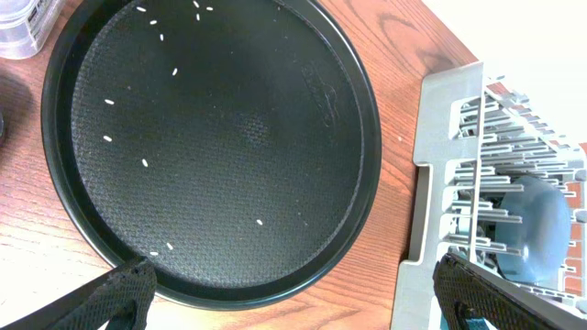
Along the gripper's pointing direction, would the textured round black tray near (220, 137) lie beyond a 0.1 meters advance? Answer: Yes.
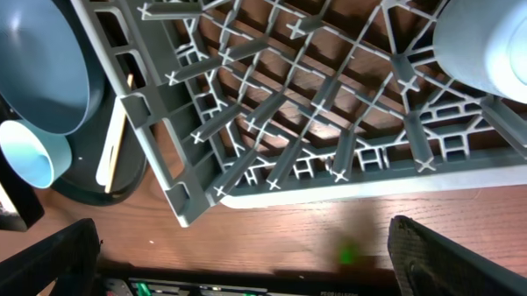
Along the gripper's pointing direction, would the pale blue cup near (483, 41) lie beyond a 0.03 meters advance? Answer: Yes.
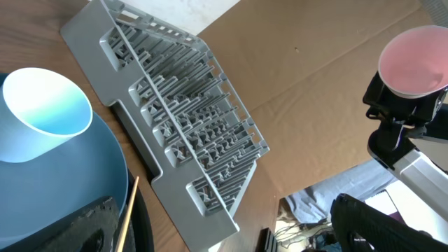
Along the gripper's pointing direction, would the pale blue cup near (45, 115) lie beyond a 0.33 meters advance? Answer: No.
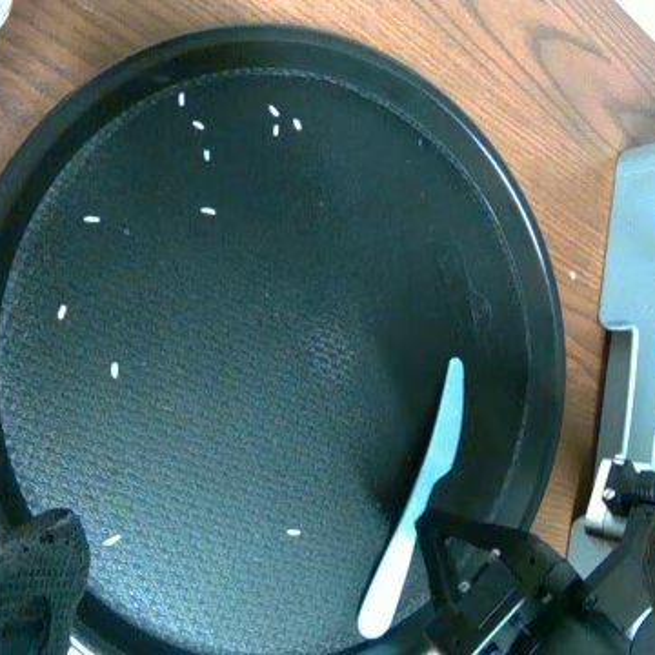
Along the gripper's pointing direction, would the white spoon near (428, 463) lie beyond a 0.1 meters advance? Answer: Yes.
